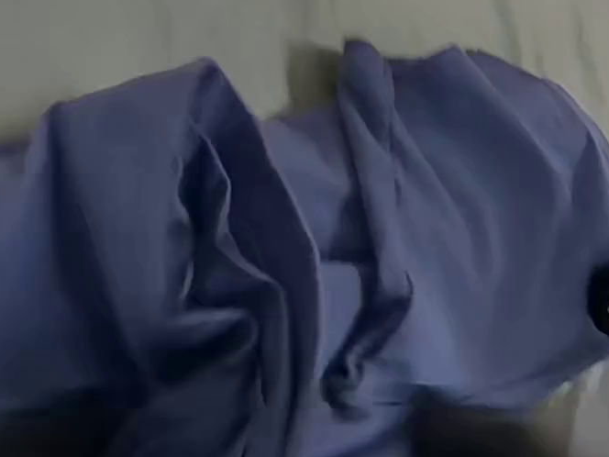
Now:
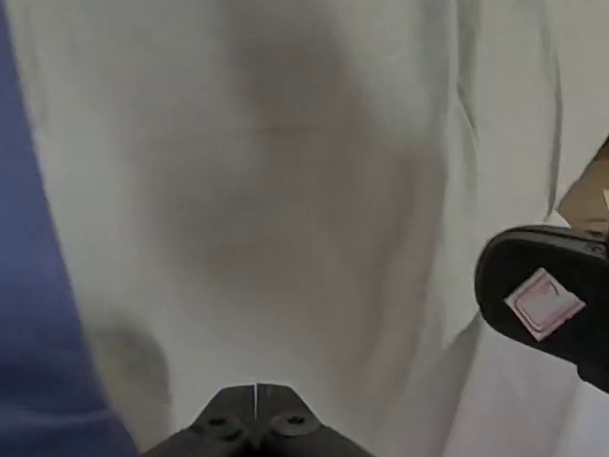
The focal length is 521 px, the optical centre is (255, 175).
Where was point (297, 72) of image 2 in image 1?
hidden
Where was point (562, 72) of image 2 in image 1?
out of view
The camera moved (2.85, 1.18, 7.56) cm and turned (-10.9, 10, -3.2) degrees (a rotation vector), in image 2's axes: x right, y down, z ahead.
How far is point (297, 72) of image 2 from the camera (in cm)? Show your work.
Same point in image 1: hidden, so can't triangulate
Estimated depth ≈ 16.1 cm
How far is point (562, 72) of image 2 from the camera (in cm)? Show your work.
Same point in image 1: out of view, so can't triangulate
Estimated depth ≈ 31.0 cm
